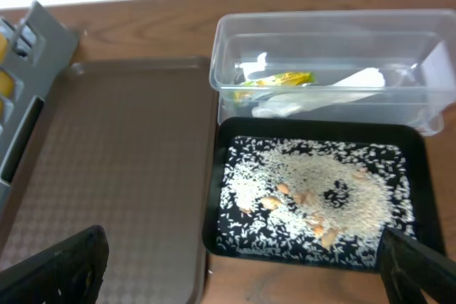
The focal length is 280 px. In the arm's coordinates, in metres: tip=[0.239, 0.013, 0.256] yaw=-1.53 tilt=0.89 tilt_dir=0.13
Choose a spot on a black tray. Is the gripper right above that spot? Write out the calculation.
Black tray: pixel (385, 134)
Spot straight below the gripper: (263, 275)
Gap right in the image ≈ 0.173 m
Gap up in the image ≈ 0.174 m
Image right, in the arm's axes = (cos(yaw), sin(yaw)) = (cos(-1.53), sin(-1.53)) = (0.041, -0.999)
Image up, in the arm's axes = (-sin(yaw), cos(yaw)) = (0.999, 0.041)
Move = gap right * image right + gap up * image up = 0.173 * (0.041, -0.999) + 0.174 * (0.999, 0.041) = (0.181, -0.166) m
New position = tip + move = (0.239, 0.013) + (0.181, -0.166) = (0.420, -0.153) m
Distance to move = sqrt(0.181^2 + (-0.166)^2) = 0.246 m
Lined up (within 0.02 m)? 0.246 >= 0.02, so no
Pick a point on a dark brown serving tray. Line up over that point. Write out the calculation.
Dark brown serving tray: pixel (112, 172)
Spot straight below the gripper: (263, 275)
Gap right in the image ≈ -0.220 m
Gap up in the image ≈ 0.140 m
Image right, in the arm's axes = (cos(yaw), sin(yaw)) = (cos(-1.53), sin(-1.53)) = (0.041, -0.999)
Image up, in the arm's axes = (-sin(yaw), cos(yaw)) = (0.999, 0.041)
Move = gap right * image right + gap up * image up = -0.220 * (0.041, -0.999) + 0.140 * (0.999, 0.041) = (0.131, 0.226) m
New position = tip + move = (0.239, 0.013) + (0.131, 0.226) = (0.370, 0.239) m
Distance to move = sqrt(0.131^2 + 0.226^2) = 0.261 m
Already lined up (within 0.02 m)? 0.261 >= 0.02, so no
